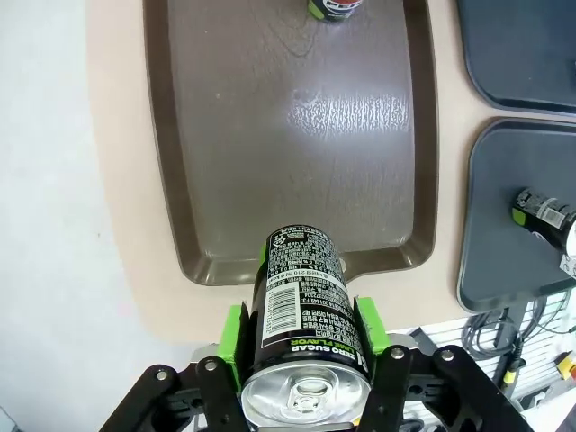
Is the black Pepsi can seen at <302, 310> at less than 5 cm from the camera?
No.

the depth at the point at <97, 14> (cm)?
27.5 cm.

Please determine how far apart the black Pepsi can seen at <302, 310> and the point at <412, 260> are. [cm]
27.0 cm.

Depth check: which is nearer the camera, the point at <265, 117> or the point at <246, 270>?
The point at <265, 117>.

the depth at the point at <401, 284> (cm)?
39.1 cm.

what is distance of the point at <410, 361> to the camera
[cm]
9.9 cm.

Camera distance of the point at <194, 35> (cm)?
28.8 cm.

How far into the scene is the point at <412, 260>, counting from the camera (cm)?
35.8 cm.

